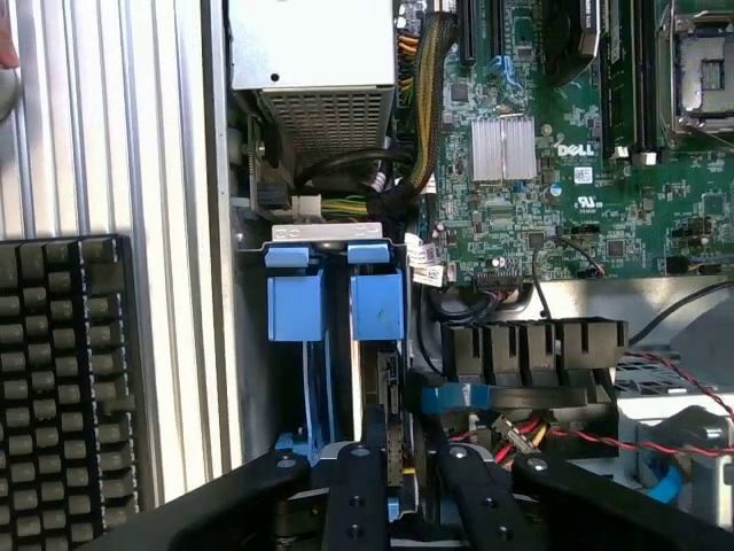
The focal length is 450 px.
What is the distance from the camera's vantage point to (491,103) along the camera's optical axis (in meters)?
0.320

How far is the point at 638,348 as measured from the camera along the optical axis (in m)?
0.330

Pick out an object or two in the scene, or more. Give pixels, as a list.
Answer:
- disk [389,397]

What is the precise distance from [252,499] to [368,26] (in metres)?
0.164

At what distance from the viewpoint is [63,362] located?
304 mm

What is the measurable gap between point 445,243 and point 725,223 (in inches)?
8.16

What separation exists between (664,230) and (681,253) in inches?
0.83

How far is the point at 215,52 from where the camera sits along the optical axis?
0.546 ft

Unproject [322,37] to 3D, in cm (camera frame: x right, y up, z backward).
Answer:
(-1.7, 9.3, -17.1)

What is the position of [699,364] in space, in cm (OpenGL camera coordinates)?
(20.6, -5.2, -27.6)

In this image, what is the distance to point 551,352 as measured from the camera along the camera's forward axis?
25.0cm

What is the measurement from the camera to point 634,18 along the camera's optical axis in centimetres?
31.0

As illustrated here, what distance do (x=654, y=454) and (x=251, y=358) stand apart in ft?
0.647

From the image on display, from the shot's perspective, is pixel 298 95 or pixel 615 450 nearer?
pixel 298 95

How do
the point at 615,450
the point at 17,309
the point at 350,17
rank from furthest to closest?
1. the point at 17,309
2. the point at 615,450
3. the point at 350,17

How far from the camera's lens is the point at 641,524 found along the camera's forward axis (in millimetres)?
77

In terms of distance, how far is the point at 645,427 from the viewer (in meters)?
0.239

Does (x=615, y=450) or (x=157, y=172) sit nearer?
(x=615, y=450)
